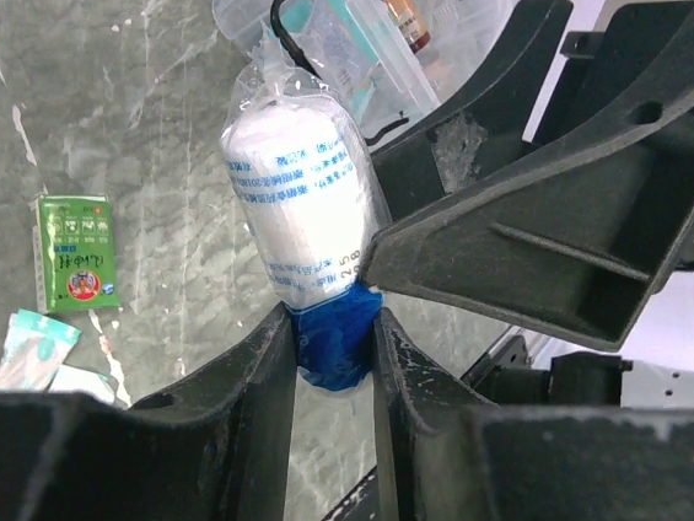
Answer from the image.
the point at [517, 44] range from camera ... 0.167 metres
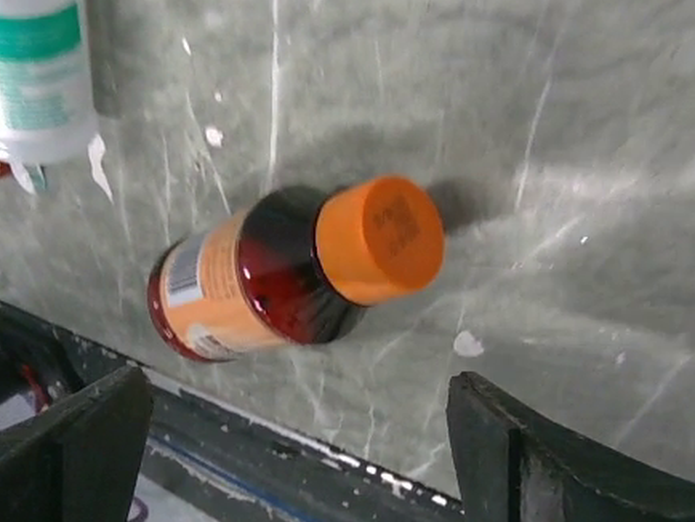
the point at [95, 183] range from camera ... 0.277 metres
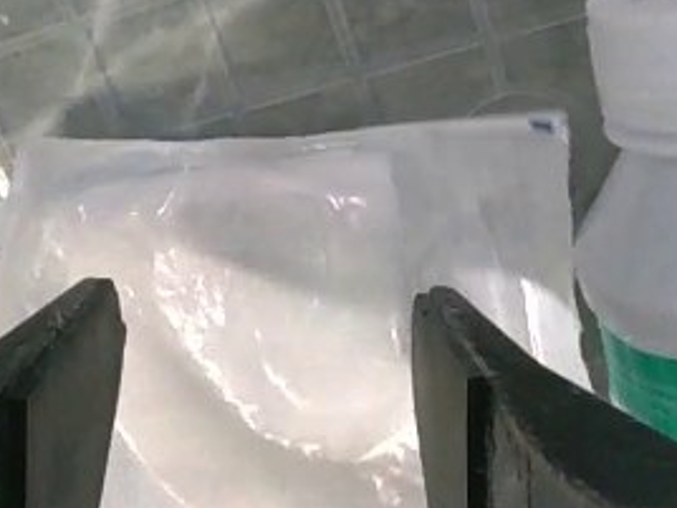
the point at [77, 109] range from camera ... 0.174 metres
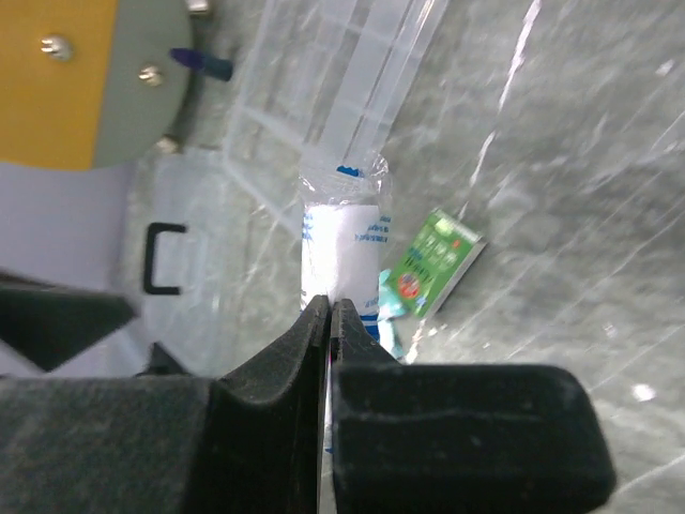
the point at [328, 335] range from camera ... 0.116 metres
